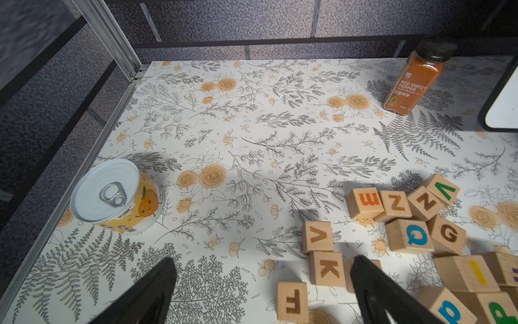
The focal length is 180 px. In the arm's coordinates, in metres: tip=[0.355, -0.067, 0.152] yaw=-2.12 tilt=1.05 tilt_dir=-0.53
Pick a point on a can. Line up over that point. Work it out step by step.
Can: pixel (117, 197)
Where the gripper would land: (266, 277)
Offset right in the image ≈ -0.167 m
Offset up in the image ≈ 0.072 m
Image right, in the arm's axes = (cos(yaw), sin(yaw)) = (cos(-2.12), sin(-2.12)) = (-0.522, -0.853)
Image up, in the arm's axes = (-sin(yaw), cos(yaw)) = (0.853, -0.522)
Move = offset right × image right + offset up × image up = -0.167 × (-0.522, -0.853) + 0.072 × (0.853, -0.522) = (0.149, 0.105) m
Goal = tip + move = (0.355, -0.067) + (0.149, 0.105) = (0.504, 0.038) m
Distance to move = √(0.149² + 0.105²) = 0.182 m
Lined up to begin with (within 0.02 m)? 0.182 ≥ 0.02, so no
